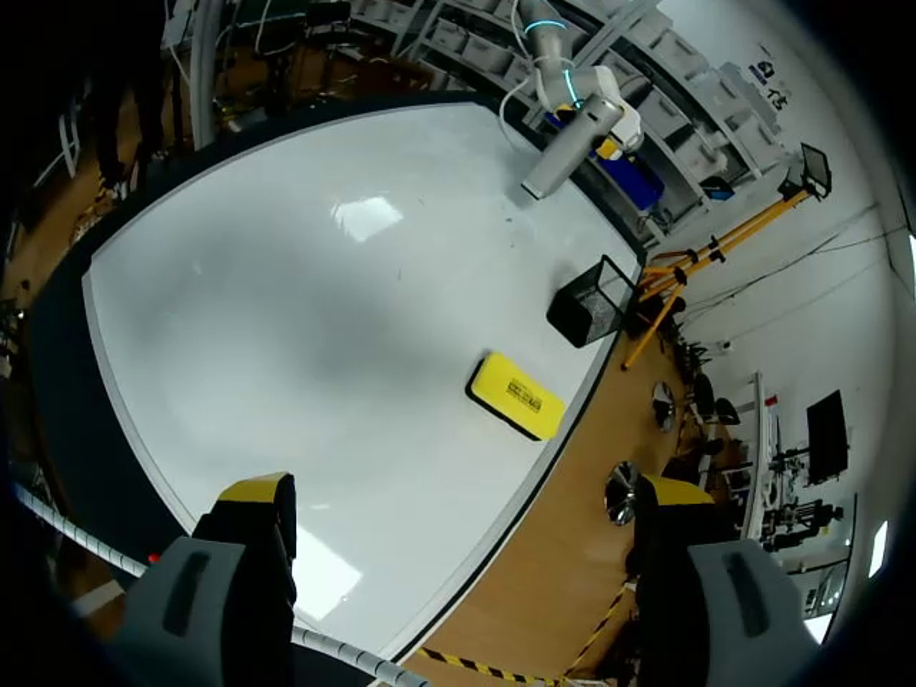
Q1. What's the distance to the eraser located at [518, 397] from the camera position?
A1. 30.7 centimeters.

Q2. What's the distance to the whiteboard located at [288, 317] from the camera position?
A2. 25.2 centimeters.

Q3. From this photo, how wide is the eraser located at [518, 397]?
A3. 5.4 centimeters.

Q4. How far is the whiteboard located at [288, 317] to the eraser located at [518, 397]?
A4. 24.5 centimeters.

